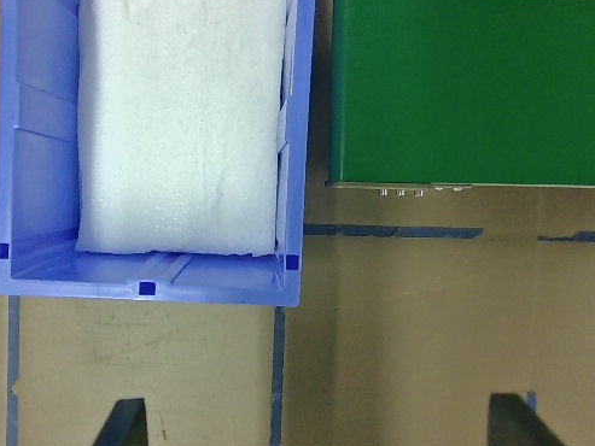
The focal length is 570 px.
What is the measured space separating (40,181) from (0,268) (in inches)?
3.03

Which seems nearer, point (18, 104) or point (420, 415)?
point (18, 104)

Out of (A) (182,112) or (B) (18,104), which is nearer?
(B) (18,104)

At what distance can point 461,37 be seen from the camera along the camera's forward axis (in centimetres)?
45.8

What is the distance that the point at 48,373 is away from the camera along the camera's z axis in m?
0.52

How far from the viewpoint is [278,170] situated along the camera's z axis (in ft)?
1.59

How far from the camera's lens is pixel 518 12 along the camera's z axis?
461 mm

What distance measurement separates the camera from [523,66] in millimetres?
463

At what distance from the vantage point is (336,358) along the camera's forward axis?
53.7 cm

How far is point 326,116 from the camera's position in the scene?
0.51m

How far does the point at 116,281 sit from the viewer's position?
380 mm

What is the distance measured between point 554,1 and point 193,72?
30.5 centimetres

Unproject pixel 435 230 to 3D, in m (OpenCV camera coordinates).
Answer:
(0.127, 0.007, 0.527)

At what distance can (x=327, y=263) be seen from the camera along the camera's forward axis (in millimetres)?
523

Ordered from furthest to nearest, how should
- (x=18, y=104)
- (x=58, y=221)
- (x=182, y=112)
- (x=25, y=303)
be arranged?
(x=25, y=303), (x=182, y=112), (x=58, y=221), (x=18, y=104)

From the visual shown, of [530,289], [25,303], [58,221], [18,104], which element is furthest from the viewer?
[530,289]

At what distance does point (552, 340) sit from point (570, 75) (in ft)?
0.82

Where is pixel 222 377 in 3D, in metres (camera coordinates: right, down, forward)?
(-0.071, 0.146, 0.531)

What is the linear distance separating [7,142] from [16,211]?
0.05m

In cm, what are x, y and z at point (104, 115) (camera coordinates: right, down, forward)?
(-16.4, -9.2, 46.9)

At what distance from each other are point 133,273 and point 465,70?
0.31 metres

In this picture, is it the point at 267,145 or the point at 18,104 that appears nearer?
the point at 18,104

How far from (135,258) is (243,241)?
0.09 m
